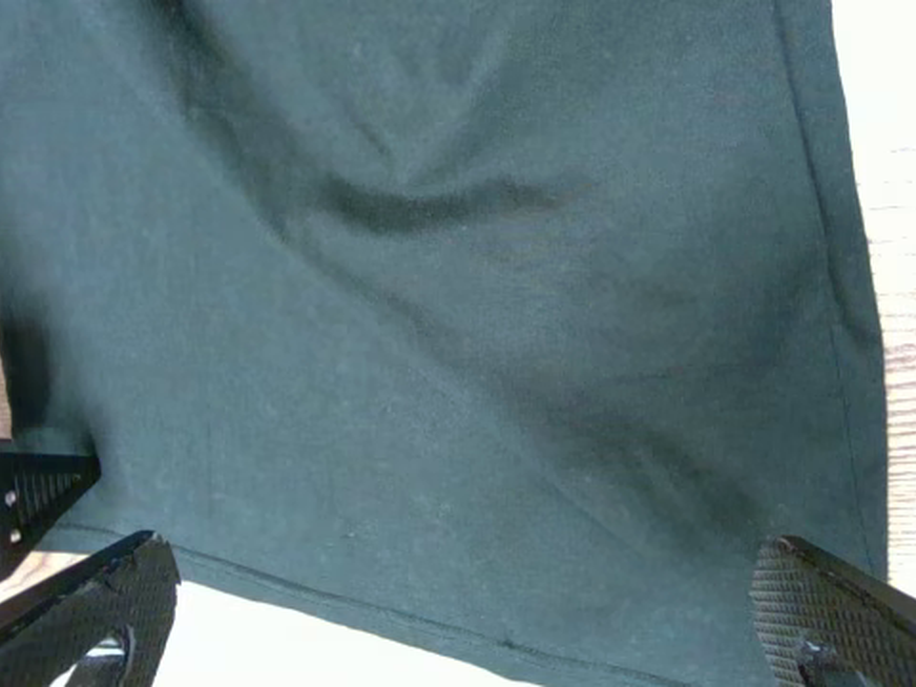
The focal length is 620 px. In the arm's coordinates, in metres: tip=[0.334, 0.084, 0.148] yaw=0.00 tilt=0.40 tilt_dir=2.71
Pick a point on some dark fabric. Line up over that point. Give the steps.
Dark fabric: pixel (424, 254)
Going straight down, the gripper lands at: (615, 333)
Gap right in the image ≈ -0.080 m
Gap up in the image ≈ 0.026 m
Image right, in the arm's axes = (cos(yaw), sin(yaw)) = (cos(0.00), sin(0.00)) = (1.000, 0.000)
Image up, in the arm's axes = (-sin(yaw), cos(yaw)) = (0.000, 1.000)
Move = gap right × image right + gap up × image up = -0.080 × (1.000, 0.000) + 0.026 × (0.000, 1.000) = (-0.080, 0.026) m
New position = tip + move = (0.334, 0.084) + (-0.080, 0.026) = (0.254, 0.110) m
Length of the move = √((-0.080)² + 0.026²) = 0.084 m
Lined up to begin with (within 0.02 m)? 0.084 ≥ 0.02, so no
